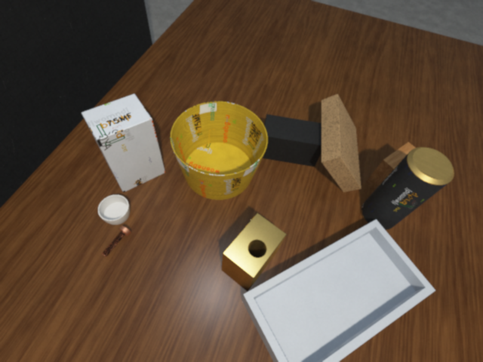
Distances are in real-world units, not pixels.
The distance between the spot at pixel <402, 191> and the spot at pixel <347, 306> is 16 centimeters.
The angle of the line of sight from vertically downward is 33°.
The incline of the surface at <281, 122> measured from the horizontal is 0°.
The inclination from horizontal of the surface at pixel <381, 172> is 90°.
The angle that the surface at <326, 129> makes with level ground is 40°.
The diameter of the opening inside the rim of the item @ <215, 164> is 13 centimeters.
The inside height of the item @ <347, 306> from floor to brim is 2 centimeters.
